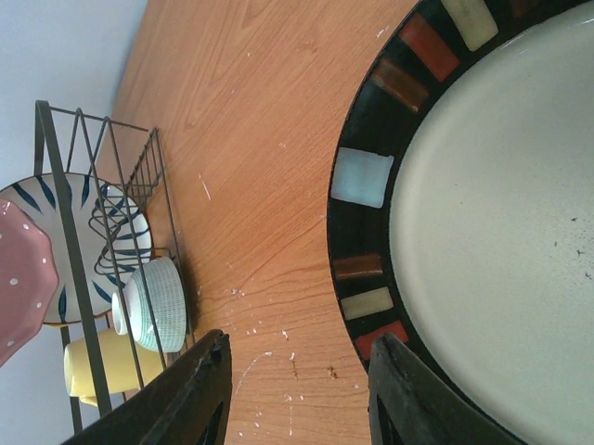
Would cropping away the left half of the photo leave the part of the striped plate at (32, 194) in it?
No
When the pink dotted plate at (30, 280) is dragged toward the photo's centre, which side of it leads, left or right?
Right
